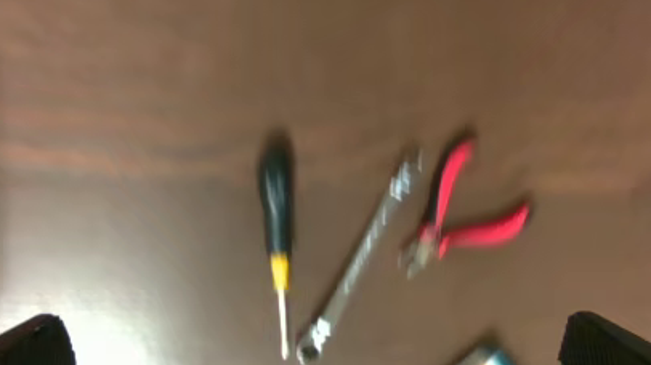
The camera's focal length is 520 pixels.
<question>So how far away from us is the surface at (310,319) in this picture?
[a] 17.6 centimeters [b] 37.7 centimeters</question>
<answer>[b] 37.7 centimeters</answer>
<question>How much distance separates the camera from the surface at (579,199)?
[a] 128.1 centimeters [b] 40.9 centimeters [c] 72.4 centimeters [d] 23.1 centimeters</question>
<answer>[b] 40.9 centimeters</answer>
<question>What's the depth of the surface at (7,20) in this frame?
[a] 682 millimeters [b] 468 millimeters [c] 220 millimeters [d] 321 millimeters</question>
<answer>[d] 321 millimeters</answer>
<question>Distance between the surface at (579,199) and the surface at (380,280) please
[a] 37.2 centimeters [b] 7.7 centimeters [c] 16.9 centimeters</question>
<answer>[c] 16.9 centimeters</answer>
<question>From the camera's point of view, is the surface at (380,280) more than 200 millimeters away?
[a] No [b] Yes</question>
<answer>[b] Yes</answer>
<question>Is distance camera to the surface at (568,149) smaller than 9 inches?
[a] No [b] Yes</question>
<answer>[a] No</answer>
